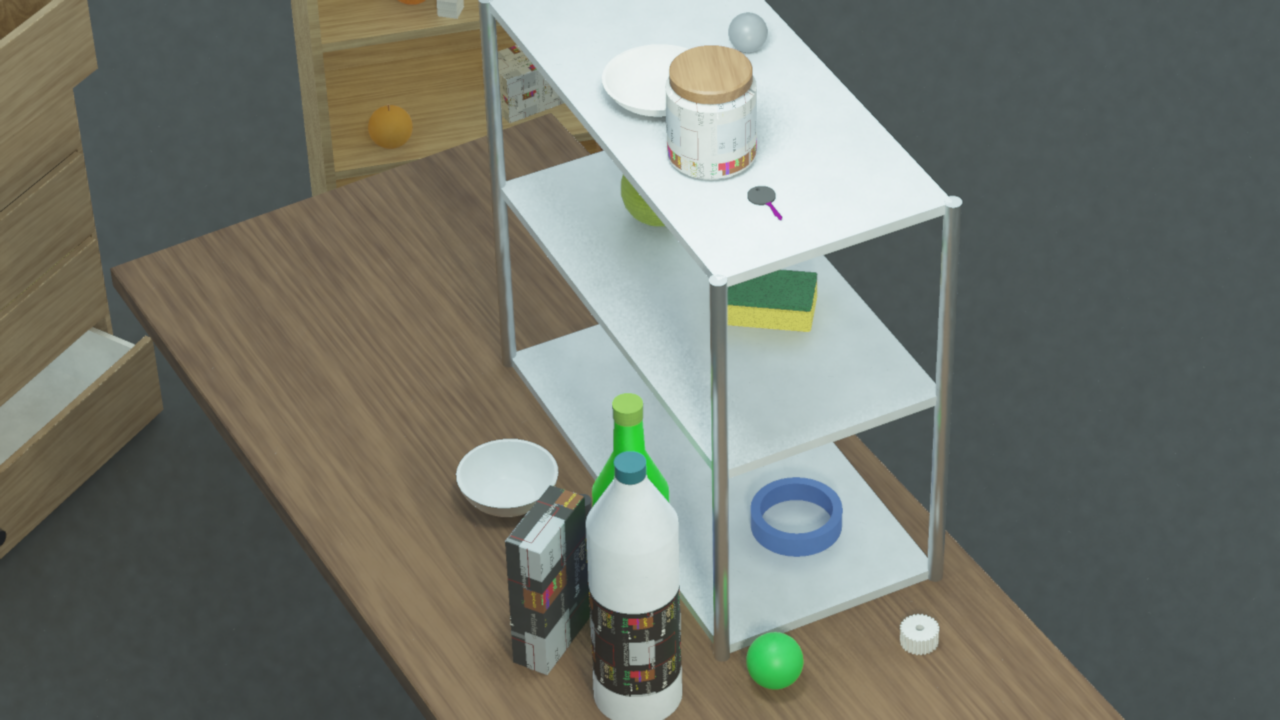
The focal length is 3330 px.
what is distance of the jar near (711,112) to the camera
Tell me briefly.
Maybe 3.10 metres.
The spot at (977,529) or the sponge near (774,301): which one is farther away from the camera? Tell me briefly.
That's the spot at (977,529).
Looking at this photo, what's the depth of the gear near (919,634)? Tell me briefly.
3.35 metres, roughly.
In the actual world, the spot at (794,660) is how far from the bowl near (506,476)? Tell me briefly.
That's roughly 0.44 metres.
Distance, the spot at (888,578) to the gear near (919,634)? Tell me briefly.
That's roughly 0.09 metres.
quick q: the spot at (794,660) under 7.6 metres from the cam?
yes
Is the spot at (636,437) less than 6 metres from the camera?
yes
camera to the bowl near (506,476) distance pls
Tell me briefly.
Depth: 3.56 metres.
